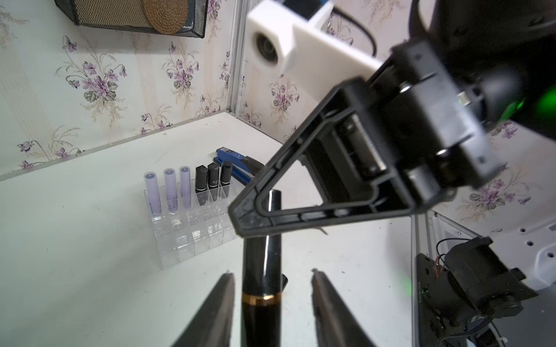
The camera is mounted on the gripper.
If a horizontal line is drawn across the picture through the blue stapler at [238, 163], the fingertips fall below it.
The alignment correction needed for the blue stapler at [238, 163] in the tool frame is 8.8 cm to the left and 11.3 cm down.
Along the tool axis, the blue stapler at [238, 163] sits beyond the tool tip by 37.4 cm.
